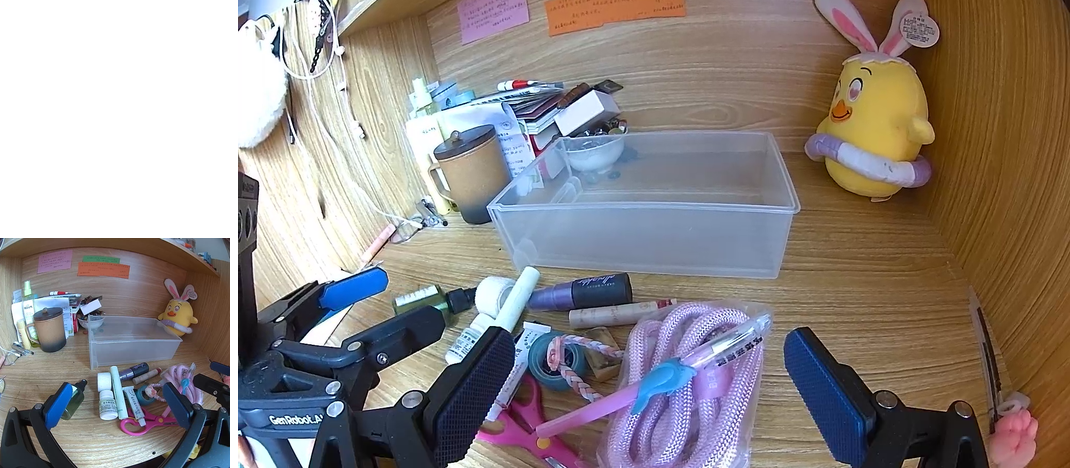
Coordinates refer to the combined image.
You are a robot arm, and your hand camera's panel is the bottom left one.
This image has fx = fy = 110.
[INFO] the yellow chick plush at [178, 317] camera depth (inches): 15
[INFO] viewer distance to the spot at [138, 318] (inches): 14
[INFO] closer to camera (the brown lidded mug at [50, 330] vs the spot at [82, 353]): brown lidded mug at [50, 330]
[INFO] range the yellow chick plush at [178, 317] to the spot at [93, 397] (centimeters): 42
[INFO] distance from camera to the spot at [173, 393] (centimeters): 8
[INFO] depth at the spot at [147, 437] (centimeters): 14
